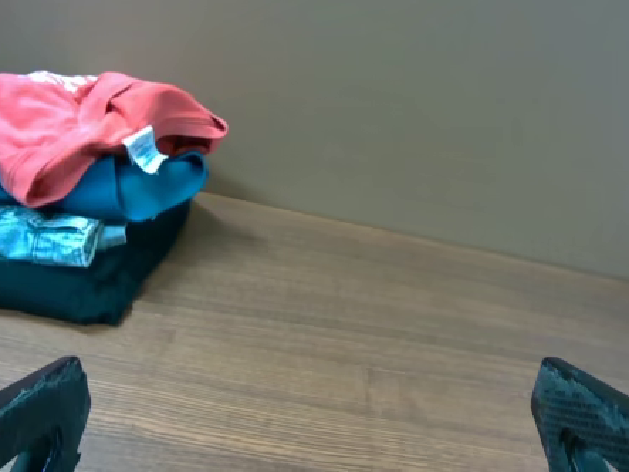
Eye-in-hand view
find the forward offset of the red cloth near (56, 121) from the fingertips along the approach axis
Give it in cm.

~31.8 cm

lateral delta fingertips to the red cloth
Give it in cm.

22.2 cm to the left

